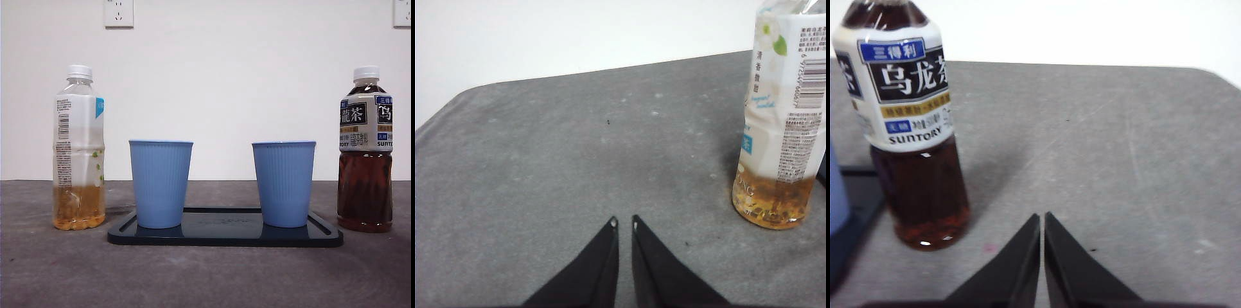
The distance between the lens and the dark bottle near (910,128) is 18.3 cm.
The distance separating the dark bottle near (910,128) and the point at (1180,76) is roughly 63.9 cm.
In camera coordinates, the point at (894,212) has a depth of 22.4 cm.
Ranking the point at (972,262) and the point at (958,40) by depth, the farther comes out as the point at (958,40).
